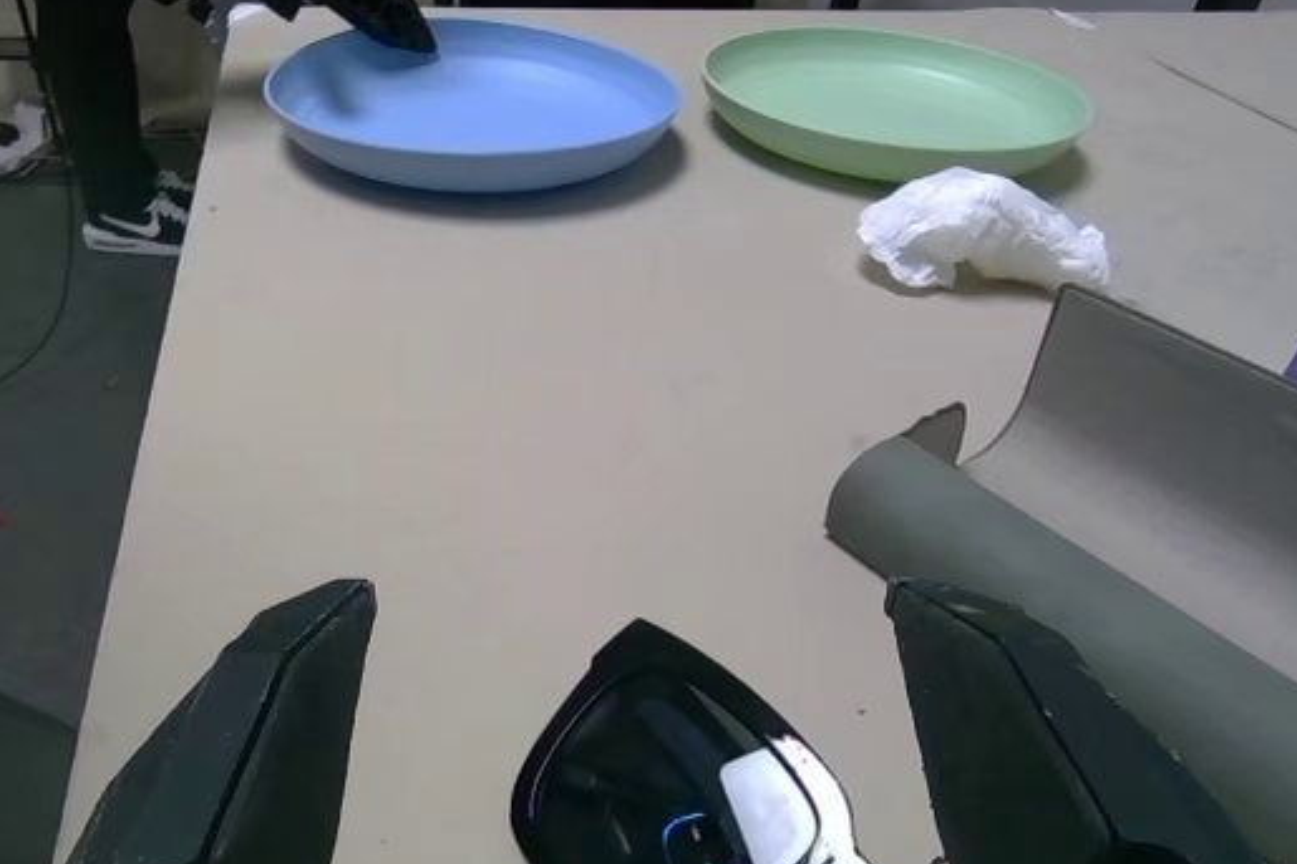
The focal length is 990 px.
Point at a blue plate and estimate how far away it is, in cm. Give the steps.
Pixel: (517, 109)
Endpoints: (270, 104), (678, 104)
Apparent span = 678 - 270 = 408 px
Physical span: about 19.1 cm
Distance from the camera = focal length * physical span / apparent span = 990 * 19.1 / 408 = 46.3 cm
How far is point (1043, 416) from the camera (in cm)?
29.7
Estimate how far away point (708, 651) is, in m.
0.238
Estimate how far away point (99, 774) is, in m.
0.198
